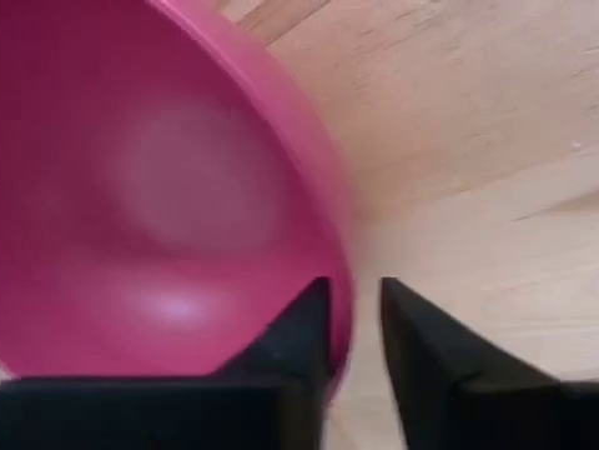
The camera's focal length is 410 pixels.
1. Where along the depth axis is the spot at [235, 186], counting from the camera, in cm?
around 15.5cm
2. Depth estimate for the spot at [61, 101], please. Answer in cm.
around 14.1cm
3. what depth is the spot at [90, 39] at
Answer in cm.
around 12.7cm
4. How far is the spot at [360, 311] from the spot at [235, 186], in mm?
around 84mm
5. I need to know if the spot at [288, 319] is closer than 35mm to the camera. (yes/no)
no
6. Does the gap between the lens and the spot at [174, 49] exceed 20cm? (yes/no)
no
